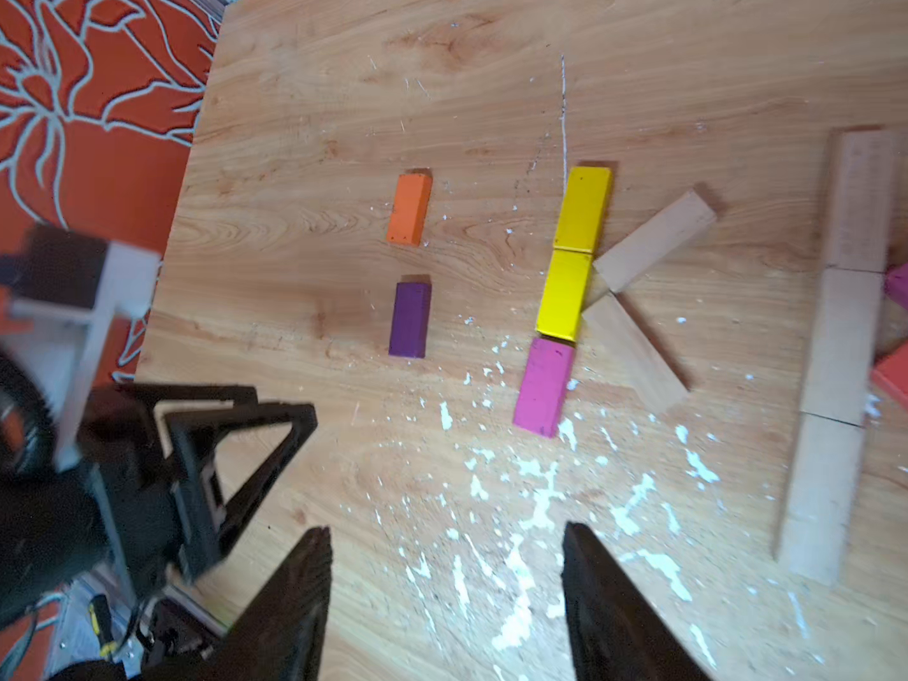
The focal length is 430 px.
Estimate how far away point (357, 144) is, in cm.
46.0
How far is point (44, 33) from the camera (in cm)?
51.9
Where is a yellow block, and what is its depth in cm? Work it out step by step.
Location: (578, 228)
Edge pixels: (574, 250), (592, 167)
Span in pixels = sqrt((592 - 574)^2 + (250 - 167)^2) = 85 px
Physical span ≈ 5.9 cm
Distance from the camera = focal length * physical span / span in pixels = 430 * 5.9 / 85 = 29.8 cm
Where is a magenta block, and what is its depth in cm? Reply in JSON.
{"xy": [548, 366], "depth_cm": 30.0}
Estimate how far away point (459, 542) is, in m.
0.322
